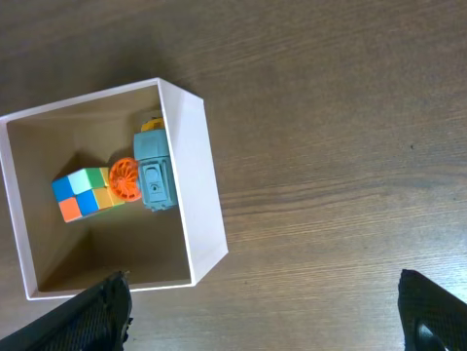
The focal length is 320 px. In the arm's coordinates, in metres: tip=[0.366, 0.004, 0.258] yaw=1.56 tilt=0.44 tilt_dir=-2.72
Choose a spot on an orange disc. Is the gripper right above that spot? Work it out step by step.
Orange disc: pixel (124, 172)
Spot straight below the gripper: (302, 199)
Offset right in the picture ≈ -0.205 m
Offset up in the picture ≈ 0.029 m
Picture right, in the arm's axes = (cos(yaw), sin(yaw)) = (cos(1.56), sin(1.56)) = (0.011, 1.000)
Picture up, in the arm's axes = (-sin(yaw), cos(yaw)) = (-1.000, 0.011)
Move = offset right · picture right + offset up · picture up = -0.205 · (0.011, 1.000) + 0.029 · (-1.000, 0.011) = (-0.031, -0.205) m
Target = tip + move = (0.366, 0.004) + (-0.031, -0.205) = (0.335, -0.201) m
Length of the move = √((-0.031)² + (-0.205)²) = 0.207 m
Lined up (within 0.02 m)? 0.207 ≥ 0.02, so no
